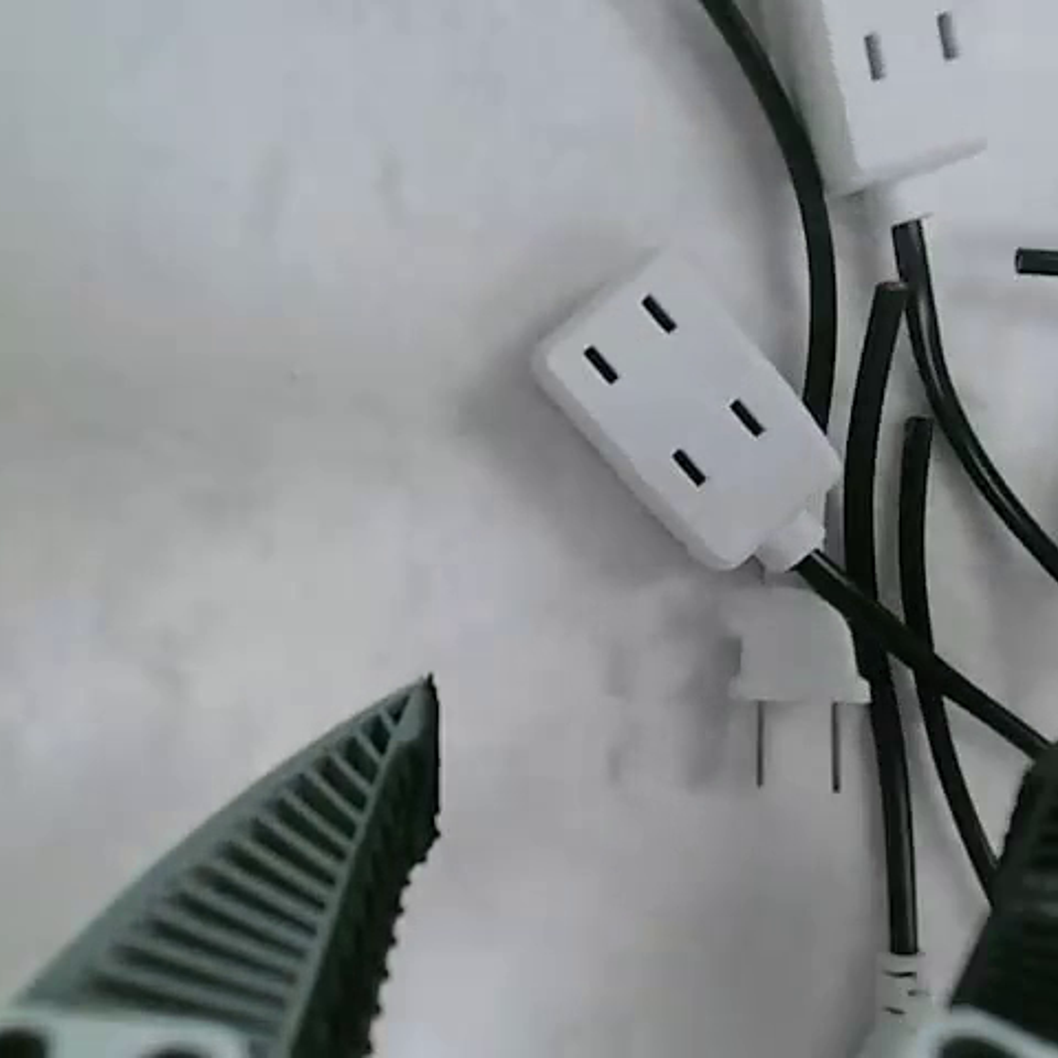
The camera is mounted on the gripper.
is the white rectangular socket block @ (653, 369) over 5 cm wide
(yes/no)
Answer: No.
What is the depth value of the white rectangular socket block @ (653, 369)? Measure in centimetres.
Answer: Roughly 16 cm.
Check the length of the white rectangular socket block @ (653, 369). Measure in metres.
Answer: Roughly 0.06 m.
